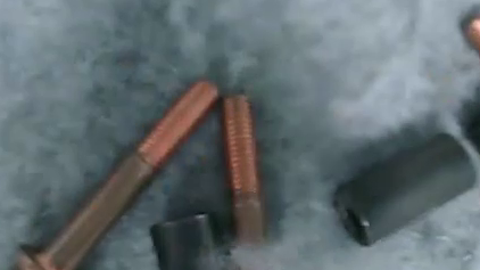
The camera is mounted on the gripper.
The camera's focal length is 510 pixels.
Teleop here, how wide is the loose sleeve at (404, 188) so I can set the jaws (centimeters)?

About 1.8 centimetres

If you measured the loose sleeve at (404, 188) with a tape, what would you get along its longest side (centimeters)?

About 3.9 centimetres

Range to the bolt at (241, 180) (centimeters)?

About 14.1 centimetres

